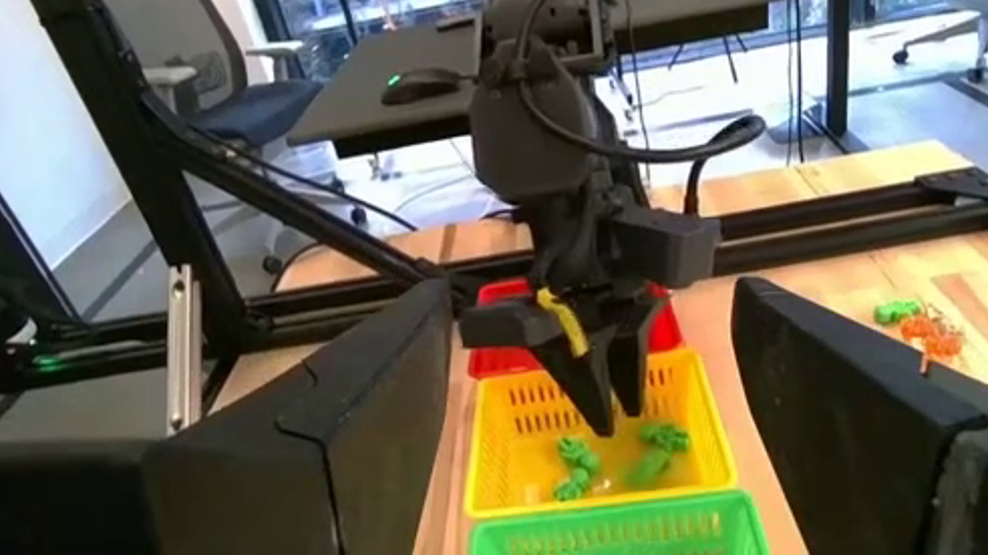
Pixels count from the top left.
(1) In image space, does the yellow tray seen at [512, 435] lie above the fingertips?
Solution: no
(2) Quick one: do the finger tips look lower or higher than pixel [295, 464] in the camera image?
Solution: higher
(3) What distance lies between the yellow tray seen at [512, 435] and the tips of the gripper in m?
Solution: 0.386
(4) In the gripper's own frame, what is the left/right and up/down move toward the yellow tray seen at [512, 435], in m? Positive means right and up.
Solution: -0.031, -0.268
